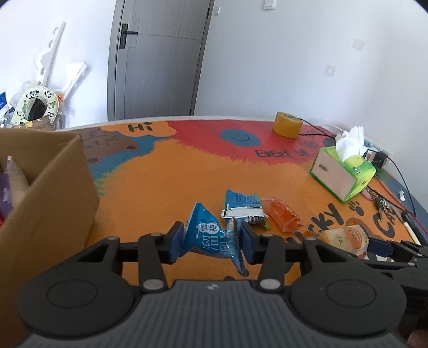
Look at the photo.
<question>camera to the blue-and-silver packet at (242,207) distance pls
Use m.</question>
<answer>0.22 m or so.</answer>
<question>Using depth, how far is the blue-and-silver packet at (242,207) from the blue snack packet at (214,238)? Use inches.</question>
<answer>Just about 4 in.</answer>
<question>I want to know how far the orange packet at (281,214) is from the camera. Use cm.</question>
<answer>The depth is 22 cm.</answer>
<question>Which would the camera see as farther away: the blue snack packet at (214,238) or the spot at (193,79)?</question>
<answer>The farther one is the spot at (193,79).</answer>
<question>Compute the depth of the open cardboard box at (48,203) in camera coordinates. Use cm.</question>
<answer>Estimated at 9 cm.</answer>
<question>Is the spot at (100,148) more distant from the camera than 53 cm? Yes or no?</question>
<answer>no</answer>
